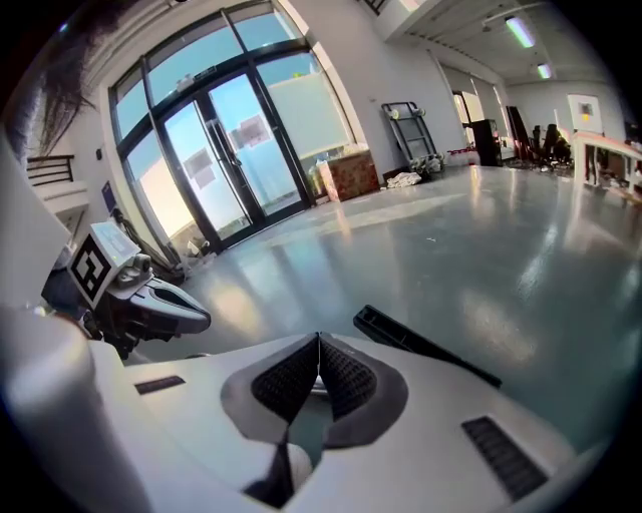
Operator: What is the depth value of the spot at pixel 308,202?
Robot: approx. 2.099 metres
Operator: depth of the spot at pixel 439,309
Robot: approx. 0.270 metres
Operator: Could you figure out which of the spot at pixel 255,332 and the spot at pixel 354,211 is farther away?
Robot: the spot at pixel 354,211
